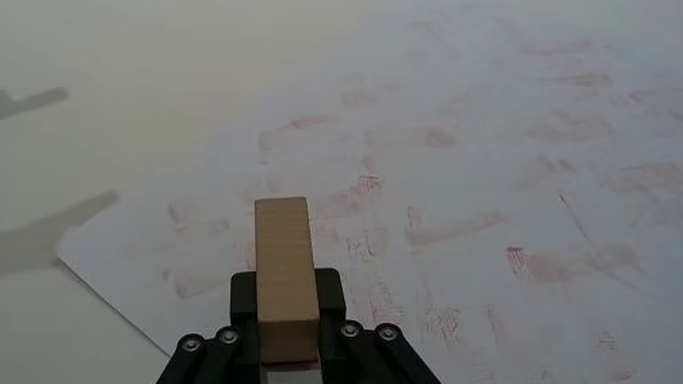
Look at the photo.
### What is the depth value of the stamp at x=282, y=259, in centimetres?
16.9

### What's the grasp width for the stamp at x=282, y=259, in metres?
0.018

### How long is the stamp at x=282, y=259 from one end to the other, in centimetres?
5.2

